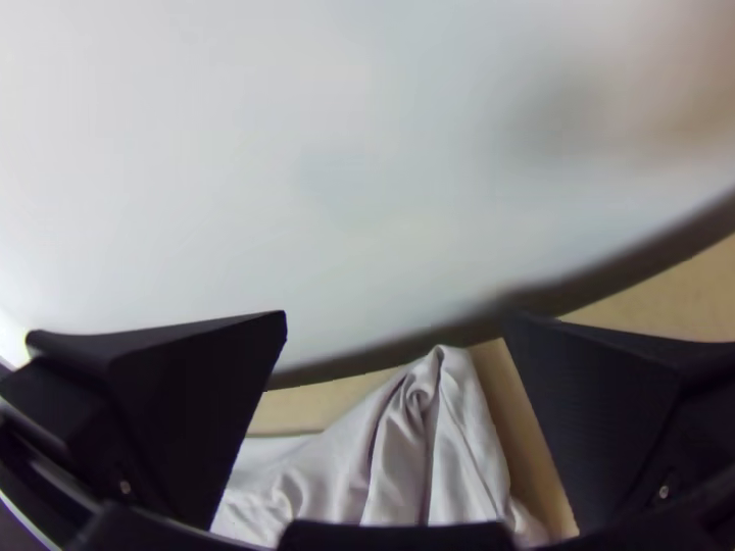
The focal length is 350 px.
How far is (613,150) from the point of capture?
0.16 metres

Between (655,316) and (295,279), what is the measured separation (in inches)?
9.96

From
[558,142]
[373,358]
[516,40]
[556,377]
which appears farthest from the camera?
[373,358]

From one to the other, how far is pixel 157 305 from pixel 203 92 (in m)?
0.21

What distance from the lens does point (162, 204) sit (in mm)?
183

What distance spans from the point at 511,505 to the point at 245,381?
20.0cm

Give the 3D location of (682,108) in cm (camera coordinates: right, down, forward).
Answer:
(18.7, -9.3, 12.7)

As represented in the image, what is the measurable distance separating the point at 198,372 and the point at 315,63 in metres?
0.12

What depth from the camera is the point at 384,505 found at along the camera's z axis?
22.9 cm

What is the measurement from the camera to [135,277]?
0.24 metres

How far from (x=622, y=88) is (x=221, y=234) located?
0.803 ft

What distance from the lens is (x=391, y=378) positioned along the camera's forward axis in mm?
282

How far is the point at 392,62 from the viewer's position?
0.12 meters

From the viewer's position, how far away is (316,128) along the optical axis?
15.1cm

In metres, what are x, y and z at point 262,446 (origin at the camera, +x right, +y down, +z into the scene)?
(-0.111, 0.180, 0.324)

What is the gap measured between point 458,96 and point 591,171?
100mm

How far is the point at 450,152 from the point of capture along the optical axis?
16.2cm

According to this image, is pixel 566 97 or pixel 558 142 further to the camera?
pixel 558 142

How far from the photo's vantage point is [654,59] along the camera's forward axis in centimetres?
10.7

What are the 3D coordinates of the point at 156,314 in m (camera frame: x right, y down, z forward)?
(-0.198, 0.042, 0.286)

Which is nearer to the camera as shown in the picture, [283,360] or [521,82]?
[521,82]

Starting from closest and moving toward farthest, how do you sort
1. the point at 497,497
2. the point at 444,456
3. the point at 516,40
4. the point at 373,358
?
the point at 516,40, the point at 497,497, the point at 444,456, the point at 373,358
